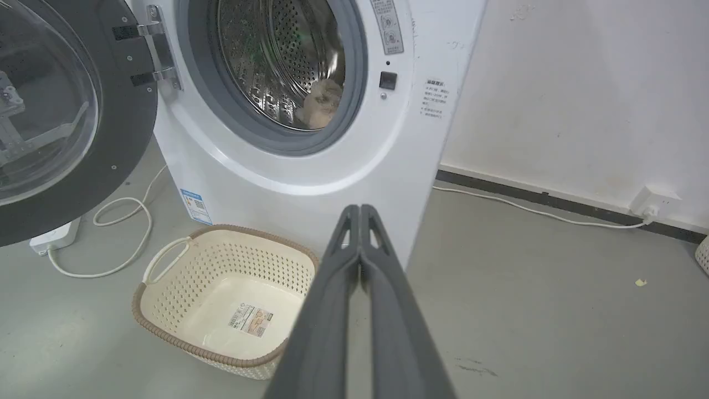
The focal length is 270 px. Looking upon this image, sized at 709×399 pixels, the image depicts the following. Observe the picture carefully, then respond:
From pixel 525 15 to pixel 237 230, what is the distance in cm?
88.1

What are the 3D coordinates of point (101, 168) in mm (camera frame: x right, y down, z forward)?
(-433, -51, 450)

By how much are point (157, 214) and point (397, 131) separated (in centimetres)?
80.8

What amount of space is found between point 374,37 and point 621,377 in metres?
0.81

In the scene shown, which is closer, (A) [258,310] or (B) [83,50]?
(B) [83,50]

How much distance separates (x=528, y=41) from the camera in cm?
69.5

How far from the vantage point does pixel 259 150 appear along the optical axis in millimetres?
540

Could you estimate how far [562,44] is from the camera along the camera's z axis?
2.207ft

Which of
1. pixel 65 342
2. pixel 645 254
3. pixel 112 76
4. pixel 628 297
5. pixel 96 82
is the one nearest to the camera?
pixel 96 82

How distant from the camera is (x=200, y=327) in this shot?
563 millimetres

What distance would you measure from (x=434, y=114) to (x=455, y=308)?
1.592 ft

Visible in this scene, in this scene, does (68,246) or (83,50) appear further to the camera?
(68,246)

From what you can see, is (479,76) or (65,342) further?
(479,76)

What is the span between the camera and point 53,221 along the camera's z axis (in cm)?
42.5

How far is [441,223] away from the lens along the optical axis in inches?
33.74

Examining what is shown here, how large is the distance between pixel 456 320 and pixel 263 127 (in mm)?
604

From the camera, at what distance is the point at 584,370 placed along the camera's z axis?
0.54m

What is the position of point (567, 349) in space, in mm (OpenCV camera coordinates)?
(471, 332, 568)

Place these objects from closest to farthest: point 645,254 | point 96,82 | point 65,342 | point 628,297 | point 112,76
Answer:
point 96,82, point 112,76, point 65,342, point 628,297, point 645,254

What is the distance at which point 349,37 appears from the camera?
355 millimetres

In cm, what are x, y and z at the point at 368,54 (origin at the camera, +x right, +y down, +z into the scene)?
(2.1, -19.6, 36.8)

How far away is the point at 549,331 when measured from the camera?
23.63 inches

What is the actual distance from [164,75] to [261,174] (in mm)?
249
